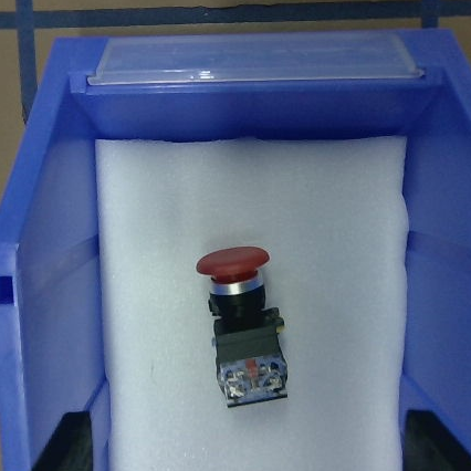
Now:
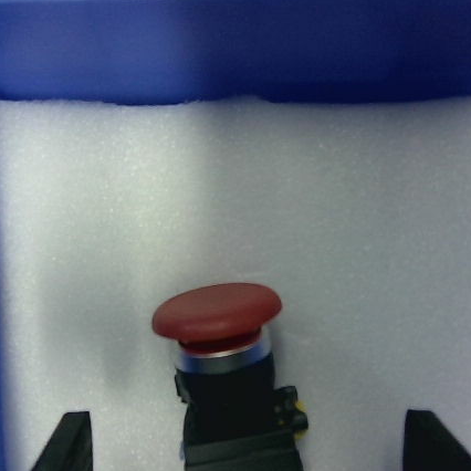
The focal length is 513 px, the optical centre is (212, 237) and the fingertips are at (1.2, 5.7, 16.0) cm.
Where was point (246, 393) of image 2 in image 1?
[249, 306]
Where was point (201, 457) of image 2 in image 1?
[225, 341]
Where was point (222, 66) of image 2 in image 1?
[234, 122]
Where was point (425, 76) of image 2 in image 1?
[350, 126]
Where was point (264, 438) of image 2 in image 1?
[259, 331]
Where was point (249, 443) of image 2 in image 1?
[251, 334]
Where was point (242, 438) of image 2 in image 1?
[248, 330]
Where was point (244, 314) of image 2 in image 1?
[248, 261]
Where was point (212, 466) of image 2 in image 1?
[231, 346]
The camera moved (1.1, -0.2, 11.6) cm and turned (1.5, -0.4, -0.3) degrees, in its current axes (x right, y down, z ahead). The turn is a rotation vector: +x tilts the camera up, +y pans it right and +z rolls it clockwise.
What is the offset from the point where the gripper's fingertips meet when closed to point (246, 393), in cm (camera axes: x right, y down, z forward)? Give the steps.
Match in image 1: (249, 306)
Lens distortion: small
Corrected for the turn = (249, 306) rotated by (-1.5, 0.4, 0.3) degrees = (252, 320)
Shift in y = 320 − 393 = -73 px
Pixels from centre = 320 − 237 = 83 px
Depth = (focal length × move down − pixels from centre × move ahead) / shift = (513 × (-0.2) − 83 × 11.6) / (-73) = (-102.6 − 962.8) / (-73) = -1065.4 / (-73) = 14.6 cm
Right of the camera = (x − centre x) × depth / focal length = (246 − 212) × 14.6 / 513 = 1.0 cm
Down from the camera = (y − centre y) × depth / focal length = (393 − 237) × 14.6 / 513 = 4.4 cm
Offset = (right, down, depth) − fingertips = (1.0, 4.4, 14.6) − (1.2, 5.7, 16.0) = (-0.2, -1.3, -1.4) cm
Would the fingertips close on that exact spot? maybe
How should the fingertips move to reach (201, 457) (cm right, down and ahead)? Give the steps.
Match in image 1: (225, 341)
Lens distortion: small
Corrected for the turn = (225, 341) rotated by (-1.5, 0.4, 0.3) degrees = (228, 355)
Shift in y = 355 − 457 = -102 px
Pixels from centre = 355 − 237 = 118 px
Depth = (focal length × move down − pixels from centre × move ahead) / shift = (513 × (-0.2) − 118 × 11.6) / (-102) = (-102.6 − 1368.8) / (-102) = -1471.4 / (-102) = 14.4 cm
Right of the camera = (x − centre x) × depth / focal length = (201 − 212) × 14.4 / 513 = -0.3 cm
Down from the camera = (y − centre y) × depth / focal length = (457 − 237) × 14.4 / 513 = 6.2 cm
Offset = (right, down, depth) − fingertips = (-0.3, 6.2, 14.4) − (1.2, 5.7, 16.0) = (-1.5, 0.5, -1.6) cm
Would the fingertips close on that exact spot? yes
